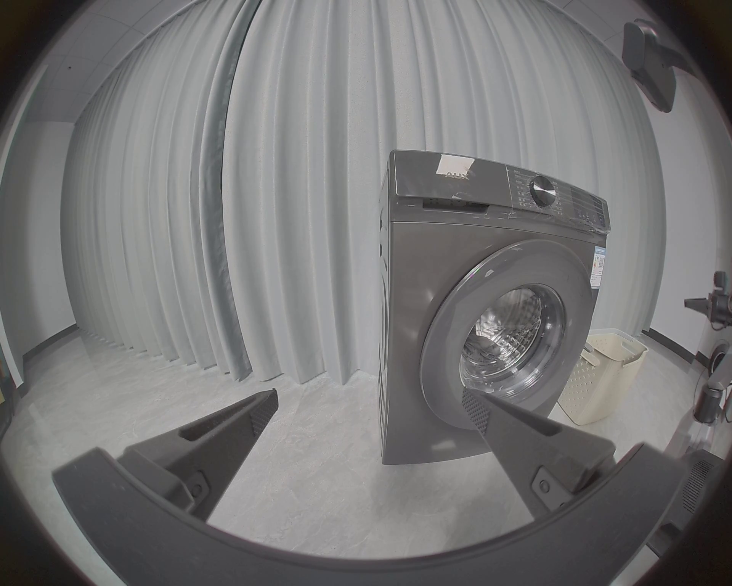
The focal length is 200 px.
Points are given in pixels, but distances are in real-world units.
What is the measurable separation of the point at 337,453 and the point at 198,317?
93.2cm

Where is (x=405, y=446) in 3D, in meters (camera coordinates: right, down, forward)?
(0.115, 0.440, 0.470)

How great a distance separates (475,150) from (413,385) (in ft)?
2.88

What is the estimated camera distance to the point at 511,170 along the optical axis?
0.27m

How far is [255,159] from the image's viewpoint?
0.66m

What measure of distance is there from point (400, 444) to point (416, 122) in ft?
3.66

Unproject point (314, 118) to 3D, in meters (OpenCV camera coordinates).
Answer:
(-0.190, -0.651, 0.578)

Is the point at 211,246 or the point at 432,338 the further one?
the point at 211,246

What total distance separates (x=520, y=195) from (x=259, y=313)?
0.98 metres

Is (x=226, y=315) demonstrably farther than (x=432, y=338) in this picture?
Yes

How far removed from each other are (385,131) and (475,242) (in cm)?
60.4

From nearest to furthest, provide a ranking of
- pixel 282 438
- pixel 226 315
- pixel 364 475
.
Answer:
pixel 364 475 → pixel 282 438 → pixel 226 315

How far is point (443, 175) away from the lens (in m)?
0.28

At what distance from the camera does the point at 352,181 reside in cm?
72.4

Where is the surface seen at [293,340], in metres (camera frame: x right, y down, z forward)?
(-0.317, 0.217, 0.840)

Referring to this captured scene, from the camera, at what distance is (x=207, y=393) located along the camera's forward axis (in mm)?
770

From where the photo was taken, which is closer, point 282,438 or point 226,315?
point 282,438

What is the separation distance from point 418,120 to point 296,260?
0.76 m

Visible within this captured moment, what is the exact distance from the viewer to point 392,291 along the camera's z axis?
1.130 ft

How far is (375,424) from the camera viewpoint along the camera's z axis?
2.264ft

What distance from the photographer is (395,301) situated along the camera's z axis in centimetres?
34.9

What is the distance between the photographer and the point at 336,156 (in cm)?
65.3

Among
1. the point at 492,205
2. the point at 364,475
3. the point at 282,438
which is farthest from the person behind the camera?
the point at 282,438
